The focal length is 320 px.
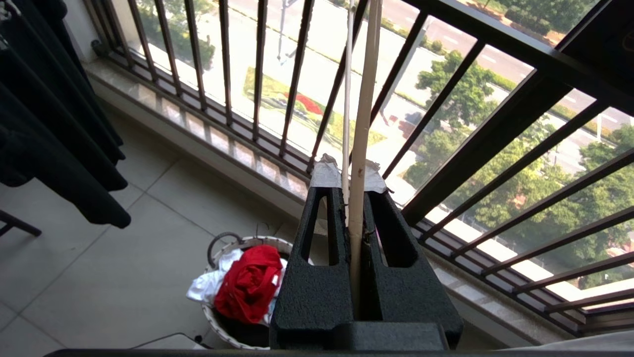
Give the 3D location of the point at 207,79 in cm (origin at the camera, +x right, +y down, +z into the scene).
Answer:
(-42.6, -37.9, 122.1)

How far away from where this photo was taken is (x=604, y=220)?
0.79 metres

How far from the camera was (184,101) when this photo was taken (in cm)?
131.7

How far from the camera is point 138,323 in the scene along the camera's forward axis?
1.18 meters

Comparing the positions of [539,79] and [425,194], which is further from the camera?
[425,194]

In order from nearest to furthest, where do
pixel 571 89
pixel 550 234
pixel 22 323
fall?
pixel 571 89
pixel 550 234
pixel 22 323

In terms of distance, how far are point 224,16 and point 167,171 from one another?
82.3cm

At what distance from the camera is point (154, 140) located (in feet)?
5.07

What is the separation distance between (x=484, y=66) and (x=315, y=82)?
452 millimetres

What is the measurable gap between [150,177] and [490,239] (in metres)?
1.41

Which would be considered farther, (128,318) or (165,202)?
(165,202)

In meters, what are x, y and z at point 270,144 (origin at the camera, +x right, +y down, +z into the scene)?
(-0.193, -0.135, 1.268)

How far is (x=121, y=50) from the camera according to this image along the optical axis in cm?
136.5

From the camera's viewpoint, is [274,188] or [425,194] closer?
[425,194]

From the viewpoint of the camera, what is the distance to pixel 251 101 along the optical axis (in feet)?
3.90

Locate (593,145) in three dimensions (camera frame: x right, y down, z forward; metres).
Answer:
(0.578, -0.071, 0.671)

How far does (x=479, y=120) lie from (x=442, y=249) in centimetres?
52.0

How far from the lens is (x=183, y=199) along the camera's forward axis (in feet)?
4.70

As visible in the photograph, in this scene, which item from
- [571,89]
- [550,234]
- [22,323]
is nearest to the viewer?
[571,89]

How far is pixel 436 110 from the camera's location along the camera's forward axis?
2.644ft

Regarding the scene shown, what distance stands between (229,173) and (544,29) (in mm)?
1181

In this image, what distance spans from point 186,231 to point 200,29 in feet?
2.65

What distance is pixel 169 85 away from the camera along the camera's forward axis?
134.2 centimetres
